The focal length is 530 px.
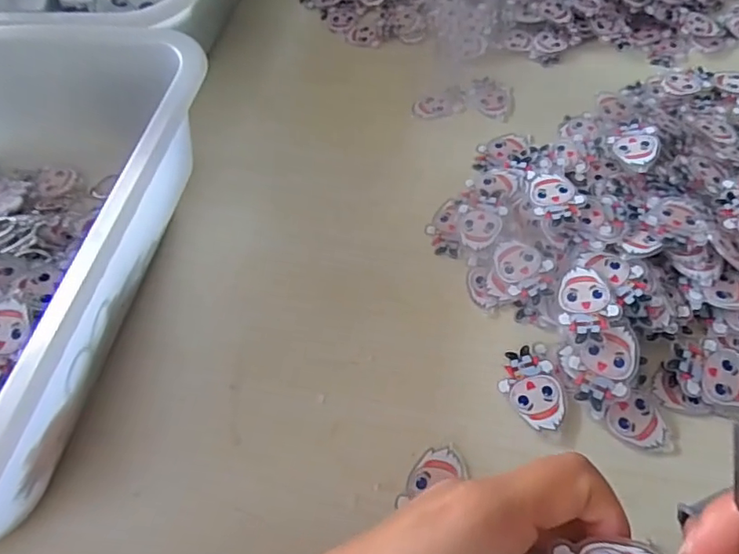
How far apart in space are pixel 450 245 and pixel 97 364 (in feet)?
0.701

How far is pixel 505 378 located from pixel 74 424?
22.9cm

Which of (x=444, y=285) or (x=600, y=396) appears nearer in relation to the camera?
(x=600, y=396)

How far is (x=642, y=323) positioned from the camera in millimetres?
272

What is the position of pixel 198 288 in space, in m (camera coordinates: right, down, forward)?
(-0.106, 0.006, 0.354)

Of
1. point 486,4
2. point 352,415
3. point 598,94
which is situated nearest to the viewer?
point 352,415

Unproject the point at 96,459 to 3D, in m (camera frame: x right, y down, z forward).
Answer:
(-0.142, 0.095, 0.310)

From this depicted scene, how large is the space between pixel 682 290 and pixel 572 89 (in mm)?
190

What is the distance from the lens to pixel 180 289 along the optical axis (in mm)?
354

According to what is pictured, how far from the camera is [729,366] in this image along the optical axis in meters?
0.258

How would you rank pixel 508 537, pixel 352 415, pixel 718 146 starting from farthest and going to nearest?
pixel 718 146
pixel 352 415
pixel 508 537

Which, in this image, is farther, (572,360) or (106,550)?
(106,550)

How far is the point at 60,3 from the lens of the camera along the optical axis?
430 mm

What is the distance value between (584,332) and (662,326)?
0.137 ft

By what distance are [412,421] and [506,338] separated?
69 mm

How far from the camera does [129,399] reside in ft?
1.069

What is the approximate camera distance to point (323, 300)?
0.347m

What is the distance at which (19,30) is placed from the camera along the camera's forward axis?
0.453 m

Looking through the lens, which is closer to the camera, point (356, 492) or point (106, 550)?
point (356, 492)

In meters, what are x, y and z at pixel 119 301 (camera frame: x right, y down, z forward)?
(-0.141, 0.013, 0.326)

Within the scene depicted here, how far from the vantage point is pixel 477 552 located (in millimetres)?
167

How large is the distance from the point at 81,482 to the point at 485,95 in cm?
35.8

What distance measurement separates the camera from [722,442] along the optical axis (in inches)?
9.74
